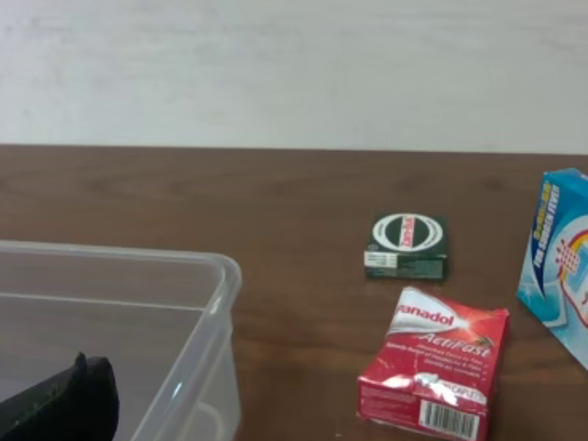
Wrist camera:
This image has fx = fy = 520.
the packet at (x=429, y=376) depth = 271 millimeters.
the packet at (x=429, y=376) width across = 63 millimeters.
